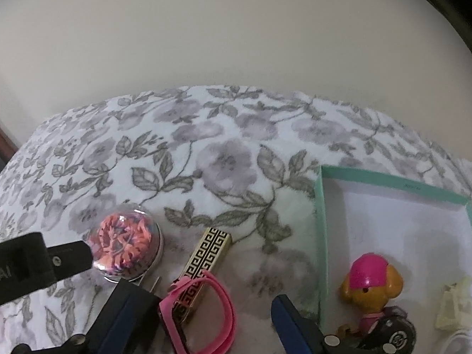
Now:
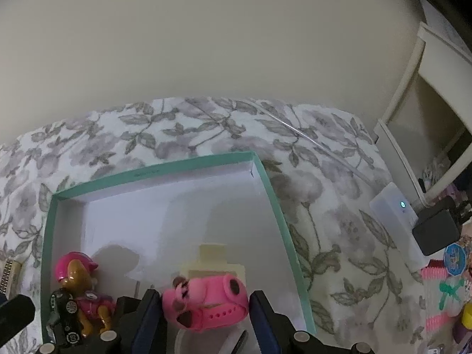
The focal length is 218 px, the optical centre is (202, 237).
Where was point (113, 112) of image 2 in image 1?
[326, 101]
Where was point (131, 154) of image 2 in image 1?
[373, 157]
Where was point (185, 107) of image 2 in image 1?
[399, 129]
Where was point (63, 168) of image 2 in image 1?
[289, 139]
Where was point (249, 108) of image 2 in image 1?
[439, 150]
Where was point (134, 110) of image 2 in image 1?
[351, 109]
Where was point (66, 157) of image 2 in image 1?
[287, 128]
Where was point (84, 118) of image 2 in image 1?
[291, 94]
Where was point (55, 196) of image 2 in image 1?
[322, 169]
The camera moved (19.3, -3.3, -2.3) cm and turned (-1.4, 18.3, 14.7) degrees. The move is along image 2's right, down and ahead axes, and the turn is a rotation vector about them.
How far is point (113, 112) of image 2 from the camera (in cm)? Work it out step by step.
Match in image 1: (326, 101)
Lens distortion: too large to triangulate
Estimated depth ≈ 29.6 cm
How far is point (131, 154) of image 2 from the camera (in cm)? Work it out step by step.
Match in image 1: (373, 157)
Lens distortion: too large to triangulate
Estimated depth ≈ 25.3 cm
